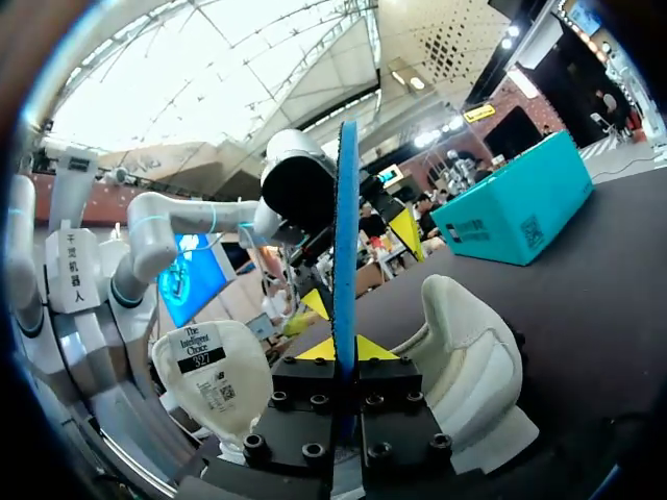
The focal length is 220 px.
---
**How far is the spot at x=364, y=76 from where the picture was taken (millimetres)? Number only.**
4271

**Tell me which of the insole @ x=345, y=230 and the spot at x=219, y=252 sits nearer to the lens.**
insole @ x=345, y=230

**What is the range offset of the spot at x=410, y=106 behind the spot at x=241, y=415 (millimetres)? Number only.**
4751

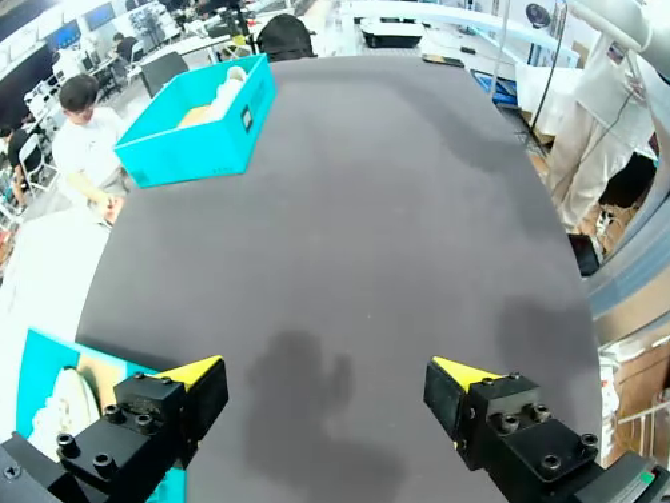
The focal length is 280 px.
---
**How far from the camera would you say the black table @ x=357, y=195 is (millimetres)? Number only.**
489

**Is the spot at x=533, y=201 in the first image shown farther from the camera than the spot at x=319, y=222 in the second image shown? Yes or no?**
no

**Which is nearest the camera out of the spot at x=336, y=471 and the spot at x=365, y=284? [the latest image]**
spot at x=336, y=471

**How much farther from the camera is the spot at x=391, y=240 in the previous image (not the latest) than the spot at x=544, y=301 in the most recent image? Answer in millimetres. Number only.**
2384

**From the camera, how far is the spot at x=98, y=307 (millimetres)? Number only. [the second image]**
407

